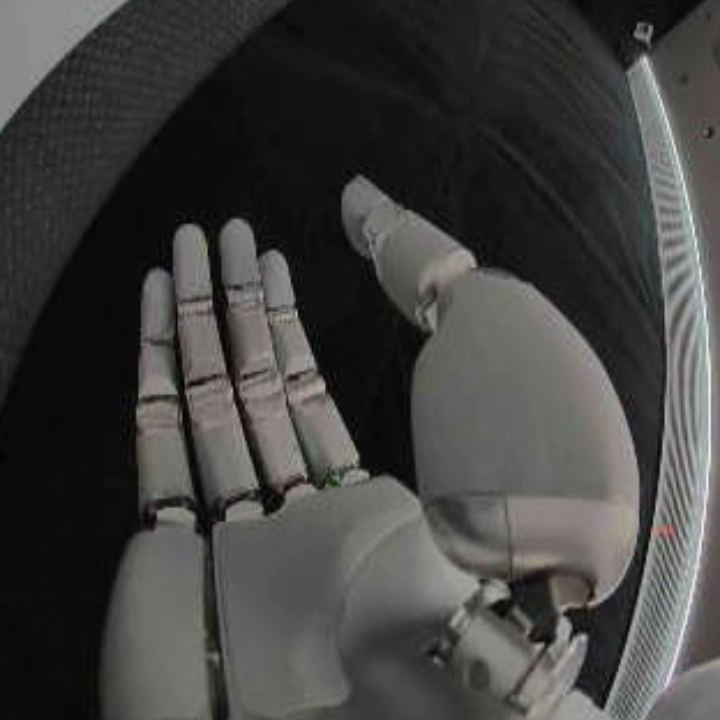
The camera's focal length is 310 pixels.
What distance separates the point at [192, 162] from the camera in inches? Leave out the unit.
9

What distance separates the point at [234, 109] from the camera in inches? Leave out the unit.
10

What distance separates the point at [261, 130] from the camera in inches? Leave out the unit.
10

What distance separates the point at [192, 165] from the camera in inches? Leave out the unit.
9

